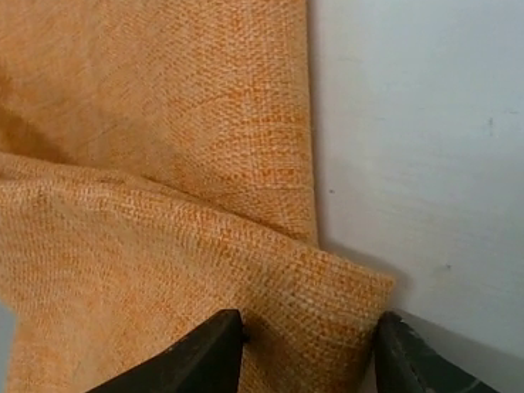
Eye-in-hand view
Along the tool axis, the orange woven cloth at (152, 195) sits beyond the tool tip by 4.1 centimeters.
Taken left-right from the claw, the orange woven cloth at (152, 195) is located 5.1 centimeters to the left.
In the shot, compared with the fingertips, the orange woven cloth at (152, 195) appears higher.
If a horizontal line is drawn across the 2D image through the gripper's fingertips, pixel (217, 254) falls above it.
